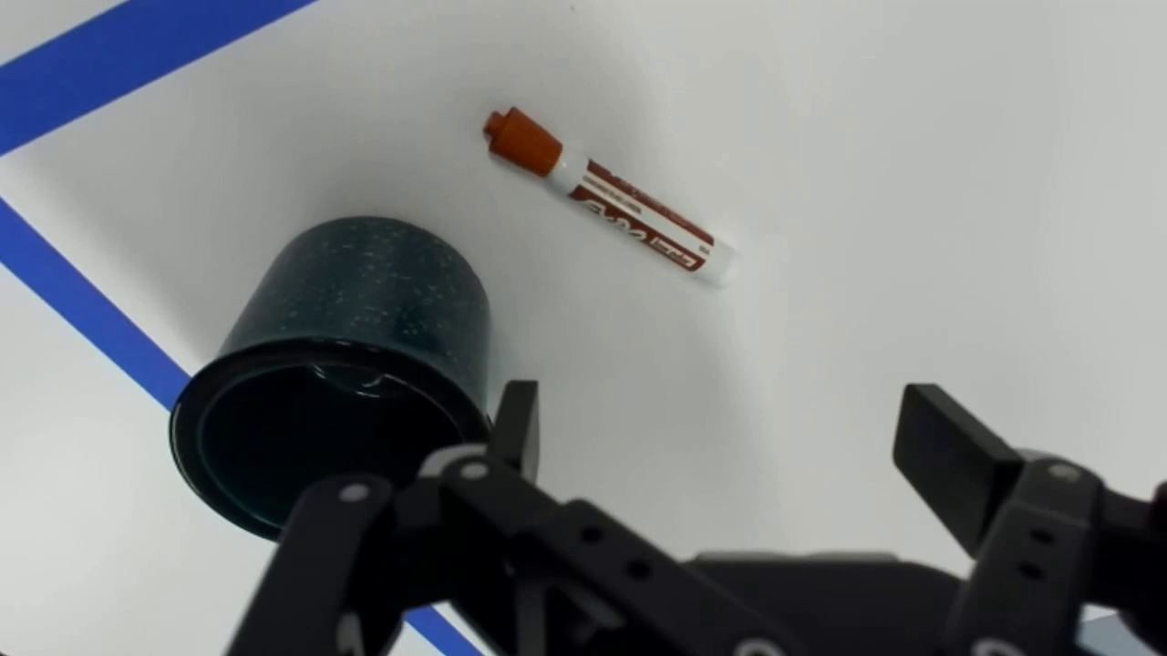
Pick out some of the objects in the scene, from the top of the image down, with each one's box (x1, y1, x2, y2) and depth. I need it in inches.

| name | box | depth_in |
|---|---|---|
| brown dry-erase marker | [484, 108, 738, 286] | 9.9 |
| dark speckled mug | [170, 217, 490, 538] | 8.0 |

